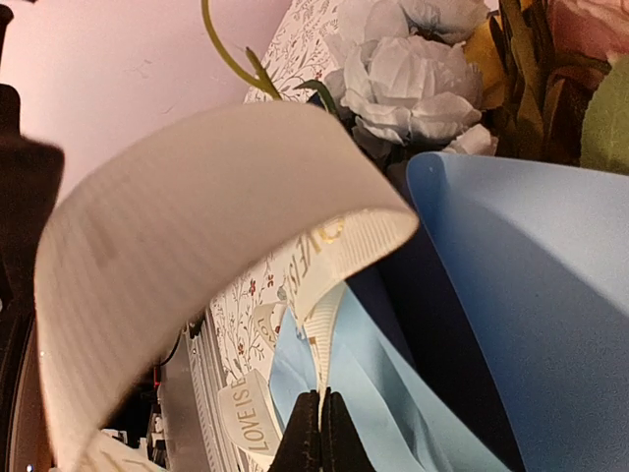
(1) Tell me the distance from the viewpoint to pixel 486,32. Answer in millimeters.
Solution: Its depth is about 106 mm.
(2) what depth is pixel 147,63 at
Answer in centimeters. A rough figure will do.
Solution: Somewhere near 53 cm.
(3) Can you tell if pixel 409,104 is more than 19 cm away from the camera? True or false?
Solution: False.
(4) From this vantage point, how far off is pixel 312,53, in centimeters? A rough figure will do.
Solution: The camera is 37 cm from pixel 312,53.
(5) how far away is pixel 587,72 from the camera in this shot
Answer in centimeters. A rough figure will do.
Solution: It's 7 cm away.
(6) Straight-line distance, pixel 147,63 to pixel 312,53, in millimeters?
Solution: The distance is about 373 mm.
